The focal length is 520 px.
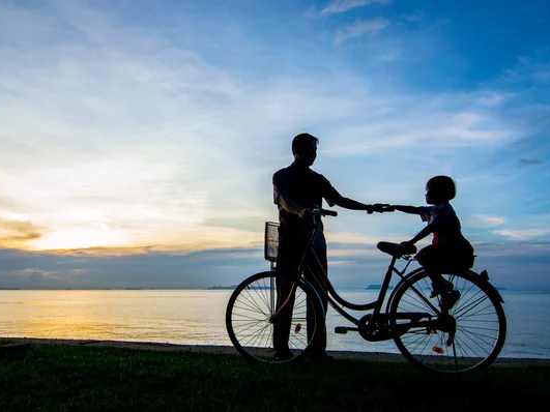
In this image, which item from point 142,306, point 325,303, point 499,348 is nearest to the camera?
point 499,348

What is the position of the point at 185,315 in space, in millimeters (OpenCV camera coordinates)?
(-8446, 10363, 49019)

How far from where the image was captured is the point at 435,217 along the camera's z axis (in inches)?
198

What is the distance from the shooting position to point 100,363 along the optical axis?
580 centimetres

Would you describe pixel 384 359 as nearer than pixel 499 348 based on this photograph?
No

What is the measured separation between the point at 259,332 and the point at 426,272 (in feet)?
6.74

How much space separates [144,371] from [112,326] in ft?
99.1

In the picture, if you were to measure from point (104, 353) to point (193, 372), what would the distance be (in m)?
2.42

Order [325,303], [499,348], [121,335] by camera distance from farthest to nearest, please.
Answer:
[121,335] → [325,303] → [499,348]

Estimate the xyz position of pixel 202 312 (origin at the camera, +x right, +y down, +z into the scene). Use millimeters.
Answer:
(-7846, 11491, 55965)

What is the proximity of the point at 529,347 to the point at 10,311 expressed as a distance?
184ft

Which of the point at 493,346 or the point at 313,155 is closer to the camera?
the point at 493,346

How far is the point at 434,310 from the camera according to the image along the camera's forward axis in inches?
195

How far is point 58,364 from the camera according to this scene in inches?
228

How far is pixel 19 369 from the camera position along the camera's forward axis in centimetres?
561

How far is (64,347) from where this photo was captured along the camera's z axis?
7.90 m

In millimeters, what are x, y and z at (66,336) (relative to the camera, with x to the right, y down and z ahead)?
(-9368, 5897, 23192)

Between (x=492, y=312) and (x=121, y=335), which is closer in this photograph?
(x=492, y=312)

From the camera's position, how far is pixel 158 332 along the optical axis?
87.7 feet

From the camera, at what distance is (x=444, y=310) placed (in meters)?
4.89

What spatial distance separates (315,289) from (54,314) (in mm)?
54338

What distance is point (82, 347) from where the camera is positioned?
26.2ft

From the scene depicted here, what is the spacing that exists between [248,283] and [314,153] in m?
1.68
